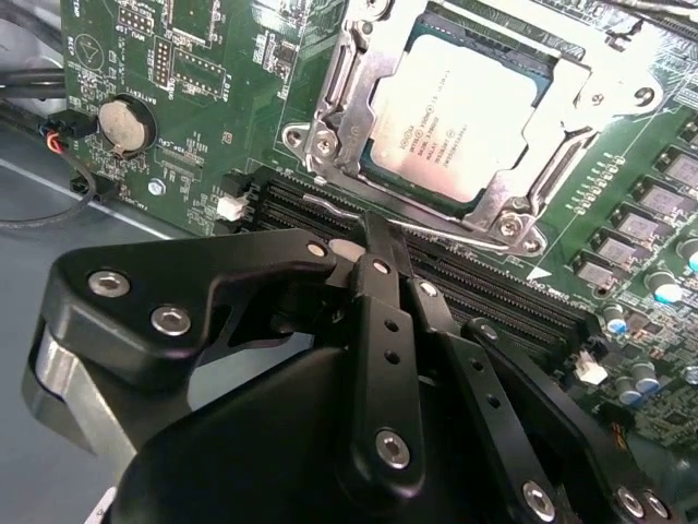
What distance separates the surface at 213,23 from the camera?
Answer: Around 14.5 cm.
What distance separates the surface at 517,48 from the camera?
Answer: Around 12.2 cm.
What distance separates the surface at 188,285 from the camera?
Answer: Around 7.9 cm.
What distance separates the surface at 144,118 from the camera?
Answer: Around 16.8 cm.
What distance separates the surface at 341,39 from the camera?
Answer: Around 13.3 cm.
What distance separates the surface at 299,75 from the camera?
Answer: Around 14.7 cm.
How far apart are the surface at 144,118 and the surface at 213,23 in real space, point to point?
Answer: Around 4.8 cm.
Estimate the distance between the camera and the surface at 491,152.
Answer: Around 13.7 cm.
